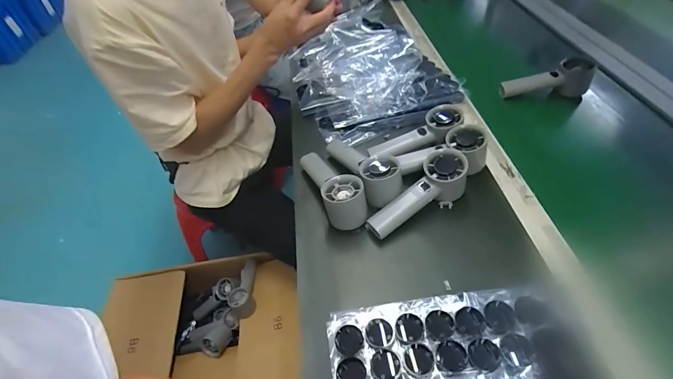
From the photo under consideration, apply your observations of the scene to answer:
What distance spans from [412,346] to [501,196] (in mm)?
261

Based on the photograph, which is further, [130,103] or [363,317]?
[130,103]

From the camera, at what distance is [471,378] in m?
0.322

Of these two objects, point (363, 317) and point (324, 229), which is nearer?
point (363, 317)

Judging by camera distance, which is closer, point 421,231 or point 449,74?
point 421,231

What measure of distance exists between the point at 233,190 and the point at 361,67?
0.407m

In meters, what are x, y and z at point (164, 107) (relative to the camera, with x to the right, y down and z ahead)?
(-0.307, -0.146, 0.605)

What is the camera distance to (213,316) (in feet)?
3.071

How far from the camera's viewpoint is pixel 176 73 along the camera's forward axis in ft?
1.921

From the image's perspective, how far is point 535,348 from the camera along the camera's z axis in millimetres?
333

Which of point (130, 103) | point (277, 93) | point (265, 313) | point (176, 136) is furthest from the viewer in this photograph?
point (277, 93)

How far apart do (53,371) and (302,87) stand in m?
0.607

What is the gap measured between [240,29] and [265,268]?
879 mm

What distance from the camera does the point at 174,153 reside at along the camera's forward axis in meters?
0.750

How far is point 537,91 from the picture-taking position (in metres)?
0.654

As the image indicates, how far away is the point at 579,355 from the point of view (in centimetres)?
33.5

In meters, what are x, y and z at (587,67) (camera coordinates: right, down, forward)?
(0.454, -0.221, 0.614)

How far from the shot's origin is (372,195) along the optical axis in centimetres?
47.5

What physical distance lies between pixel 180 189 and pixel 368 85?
50.9 cm

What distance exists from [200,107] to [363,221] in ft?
1.354

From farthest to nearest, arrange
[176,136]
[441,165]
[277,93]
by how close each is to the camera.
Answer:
1. [277,93]
2. [176,136]
3. [441,165]

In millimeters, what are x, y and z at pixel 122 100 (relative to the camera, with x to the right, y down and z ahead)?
(-349, -146, 552)

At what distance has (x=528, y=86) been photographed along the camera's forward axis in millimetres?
640
